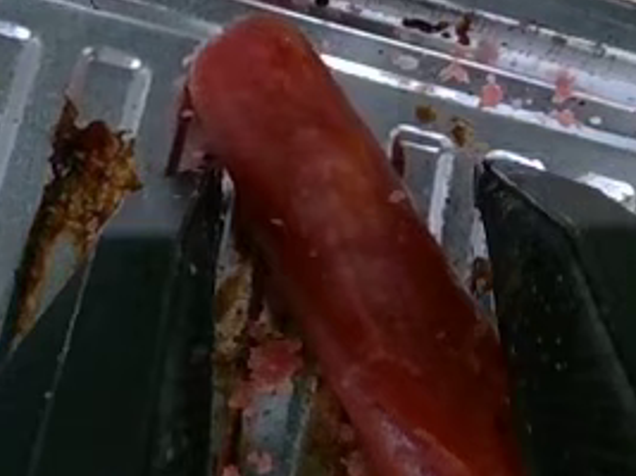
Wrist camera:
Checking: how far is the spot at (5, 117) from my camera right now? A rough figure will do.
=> About 0.11 m.
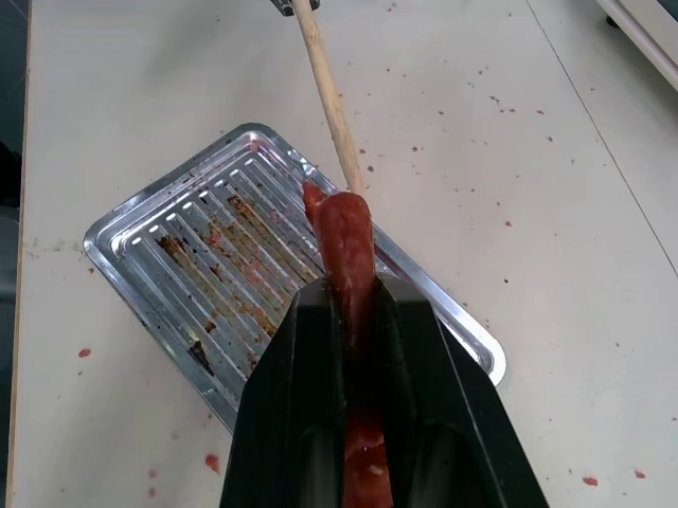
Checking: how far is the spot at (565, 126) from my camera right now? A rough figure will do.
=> About 0.31 m.
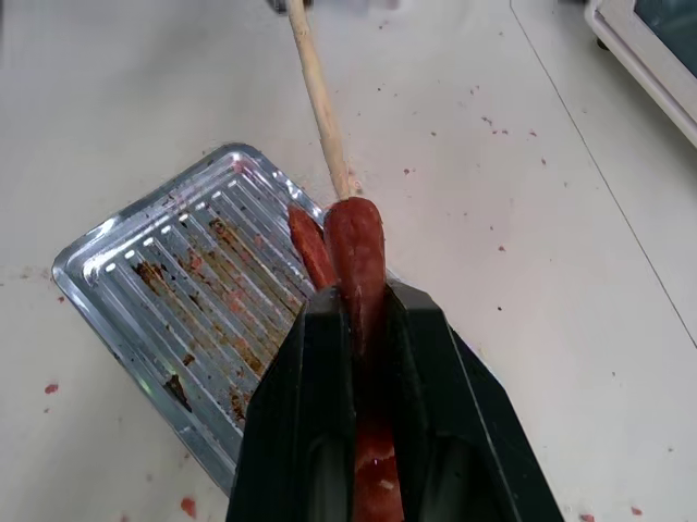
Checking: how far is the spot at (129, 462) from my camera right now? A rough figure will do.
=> About 0.20 m.
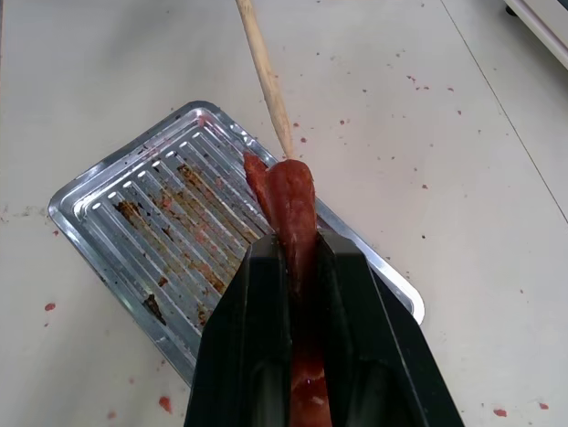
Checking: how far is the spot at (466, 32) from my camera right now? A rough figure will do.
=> About 0.34 m.
